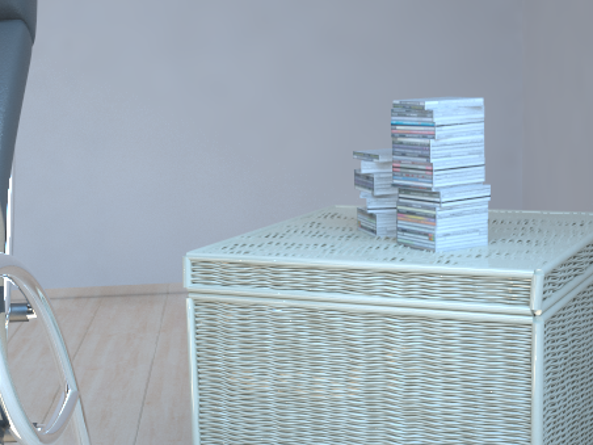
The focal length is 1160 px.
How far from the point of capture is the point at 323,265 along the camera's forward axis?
87.9 inches

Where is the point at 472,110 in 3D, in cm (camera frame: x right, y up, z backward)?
(34, 22, -231)

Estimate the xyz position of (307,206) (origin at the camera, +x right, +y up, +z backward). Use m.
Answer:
(0.04, 0.06, -4.50)

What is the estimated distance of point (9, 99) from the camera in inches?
74.1

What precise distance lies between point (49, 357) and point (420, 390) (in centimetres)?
172

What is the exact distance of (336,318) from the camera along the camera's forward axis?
7.36 feet

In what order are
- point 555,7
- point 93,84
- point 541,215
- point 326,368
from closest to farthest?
point 326,368
point 541,215
point 555,7
point 93,84

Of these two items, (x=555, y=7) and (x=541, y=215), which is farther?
(x=555, y=7)

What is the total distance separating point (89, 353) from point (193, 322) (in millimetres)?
1316

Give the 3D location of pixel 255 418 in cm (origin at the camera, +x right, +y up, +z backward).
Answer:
(-9, -40, -237)

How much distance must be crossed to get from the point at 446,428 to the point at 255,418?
416 mm

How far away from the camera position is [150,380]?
3297mm

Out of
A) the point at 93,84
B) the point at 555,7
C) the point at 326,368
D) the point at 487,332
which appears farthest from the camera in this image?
the point at 93,84

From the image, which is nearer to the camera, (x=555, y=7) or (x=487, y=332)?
(x=487, y=332)

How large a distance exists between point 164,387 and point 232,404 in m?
0.86

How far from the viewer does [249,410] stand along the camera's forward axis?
2.37 metres

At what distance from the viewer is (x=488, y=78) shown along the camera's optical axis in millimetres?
4476

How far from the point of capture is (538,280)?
6.72 ft

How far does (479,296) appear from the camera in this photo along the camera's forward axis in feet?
6.94

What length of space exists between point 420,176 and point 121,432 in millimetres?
1053

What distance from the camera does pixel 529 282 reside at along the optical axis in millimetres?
2068

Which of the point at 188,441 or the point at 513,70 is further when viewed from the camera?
the point at 513,70

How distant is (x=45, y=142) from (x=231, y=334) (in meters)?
2.27
